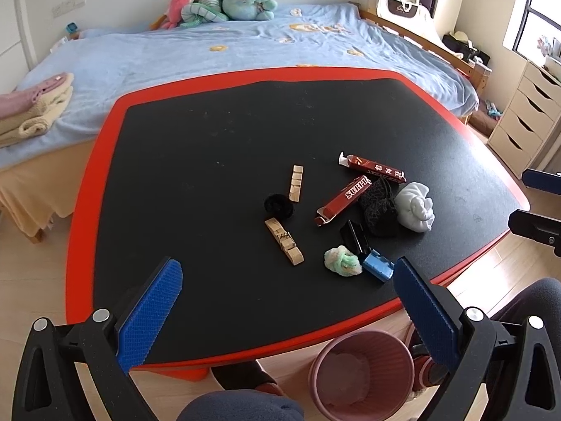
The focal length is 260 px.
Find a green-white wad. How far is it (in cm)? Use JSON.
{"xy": [342, 261], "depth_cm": 23.0}
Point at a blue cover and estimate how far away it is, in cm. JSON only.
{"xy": [243, 50], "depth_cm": 79.6}
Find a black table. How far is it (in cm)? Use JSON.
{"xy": [201, 166], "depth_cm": 32.0}
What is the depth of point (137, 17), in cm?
108.1
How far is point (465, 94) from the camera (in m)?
0.781
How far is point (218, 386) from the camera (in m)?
0.477
